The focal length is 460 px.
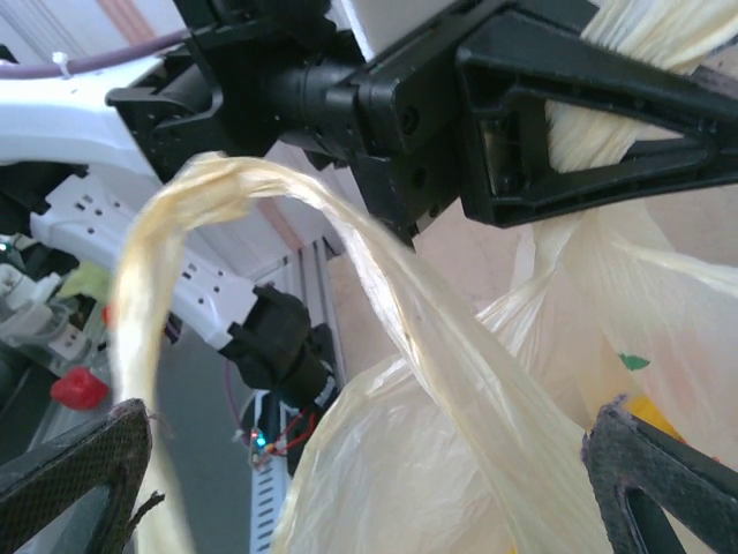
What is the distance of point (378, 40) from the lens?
140 millimetres

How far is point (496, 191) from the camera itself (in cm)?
15.1

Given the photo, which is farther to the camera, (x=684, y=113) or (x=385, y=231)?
(x=385, y=231)

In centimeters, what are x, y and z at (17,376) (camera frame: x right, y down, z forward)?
(-70.1, 20.6, 90.5)

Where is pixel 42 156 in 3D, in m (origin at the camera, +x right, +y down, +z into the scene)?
(-0.222, -0.081, 0.308)

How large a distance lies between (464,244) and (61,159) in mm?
453

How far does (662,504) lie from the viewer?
70 mm

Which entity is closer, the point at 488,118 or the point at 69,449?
the point at 69,449

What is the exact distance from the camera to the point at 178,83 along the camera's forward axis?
0.23m

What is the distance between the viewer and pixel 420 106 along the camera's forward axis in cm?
12.5

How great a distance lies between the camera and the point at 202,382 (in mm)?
661

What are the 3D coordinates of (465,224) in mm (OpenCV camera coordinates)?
(138, -69, 634)

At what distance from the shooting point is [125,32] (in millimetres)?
574

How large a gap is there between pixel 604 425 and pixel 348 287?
0.57 m

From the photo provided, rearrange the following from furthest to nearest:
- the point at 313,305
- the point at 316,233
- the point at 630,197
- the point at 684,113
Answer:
the point at 316,233 → the point at 313,305 → the point at 630,197 → the point at 684,113

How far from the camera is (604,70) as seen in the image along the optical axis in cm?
11.2

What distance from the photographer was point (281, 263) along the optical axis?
79.3 cm

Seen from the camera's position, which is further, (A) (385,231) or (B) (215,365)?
(B) (215,365)

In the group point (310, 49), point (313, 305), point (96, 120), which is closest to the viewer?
point (310, 49)

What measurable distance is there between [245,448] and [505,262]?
38.0 cm

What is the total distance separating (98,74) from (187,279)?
0.638 feet

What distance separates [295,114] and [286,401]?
1.209ft

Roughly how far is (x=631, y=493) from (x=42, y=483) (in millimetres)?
96
